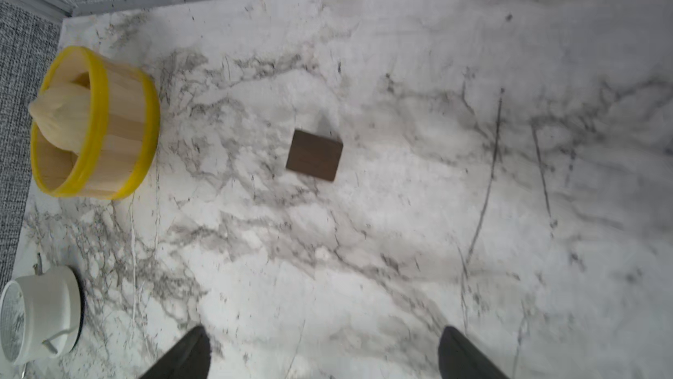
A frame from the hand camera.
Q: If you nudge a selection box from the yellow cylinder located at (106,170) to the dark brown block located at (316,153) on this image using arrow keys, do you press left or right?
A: Right
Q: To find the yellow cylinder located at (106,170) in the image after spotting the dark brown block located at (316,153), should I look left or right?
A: Left
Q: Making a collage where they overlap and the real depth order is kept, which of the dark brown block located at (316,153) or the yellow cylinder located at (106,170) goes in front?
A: The dark brown block
